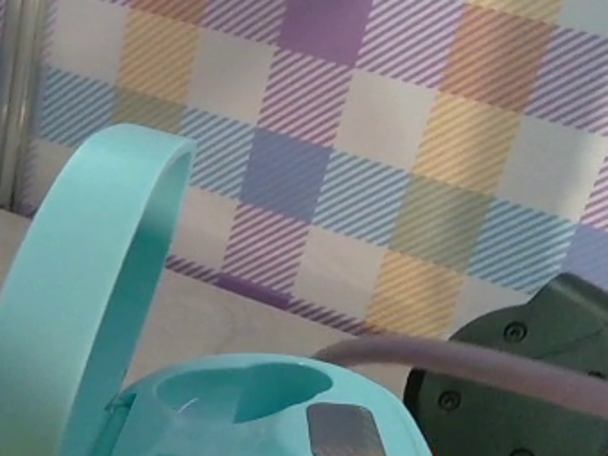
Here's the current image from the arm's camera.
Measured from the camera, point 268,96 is 775 mm away.
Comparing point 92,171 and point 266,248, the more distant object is point 266,248.
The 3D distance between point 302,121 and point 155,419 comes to 706 mm.
